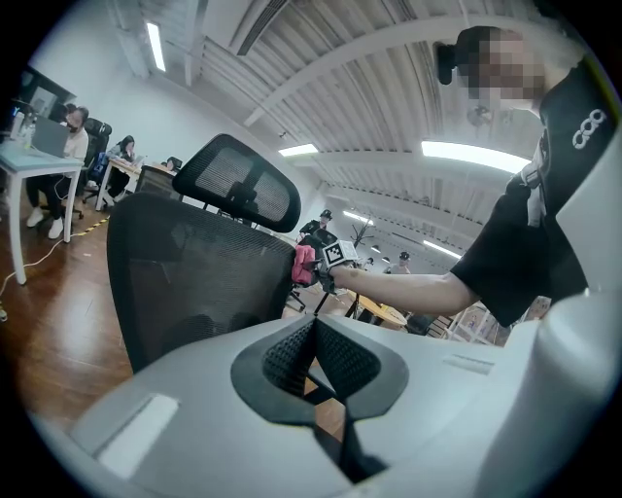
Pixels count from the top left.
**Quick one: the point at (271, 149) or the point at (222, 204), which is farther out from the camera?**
point at (271, 149)

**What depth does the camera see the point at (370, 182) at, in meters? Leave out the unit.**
3.4

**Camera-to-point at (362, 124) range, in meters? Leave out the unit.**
1.8

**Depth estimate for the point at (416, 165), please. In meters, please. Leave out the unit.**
1.8

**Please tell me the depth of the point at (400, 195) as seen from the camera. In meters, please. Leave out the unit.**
3.2

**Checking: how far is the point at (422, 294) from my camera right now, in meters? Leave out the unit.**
0.3

